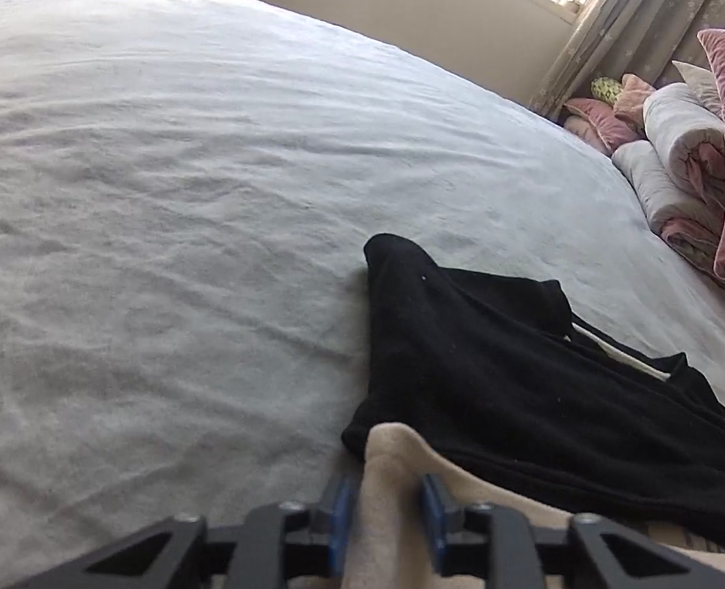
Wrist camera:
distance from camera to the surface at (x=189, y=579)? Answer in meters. Maybe 0.074 meters.
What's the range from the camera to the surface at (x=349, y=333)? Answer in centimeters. Maybe 23.7 centimeters.
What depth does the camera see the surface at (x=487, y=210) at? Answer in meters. 0.452 meters.
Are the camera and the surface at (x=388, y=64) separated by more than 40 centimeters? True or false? true
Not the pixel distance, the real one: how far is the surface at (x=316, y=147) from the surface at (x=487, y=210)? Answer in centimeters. ~17.2 centimeters
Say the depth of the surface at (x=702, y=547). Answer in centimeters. 20.3 centimeters or so.
